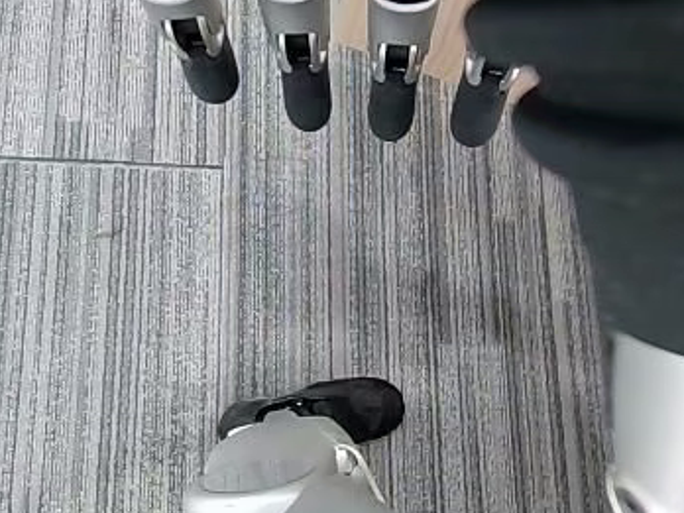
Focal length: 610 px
The actual distance between the spot at pixel x=232, y=425 and the spot at pixel x=209, y=16 is close to 48.6 cm.
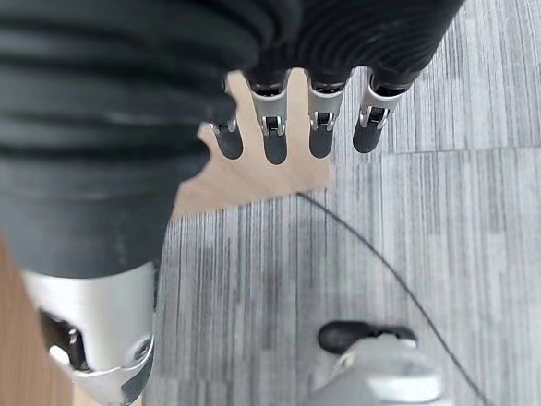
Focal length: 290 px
The actual distance between the spot at pixel x=123, y=298 and the spot at pixel x=323, y=16 is close to 8.0 cm.
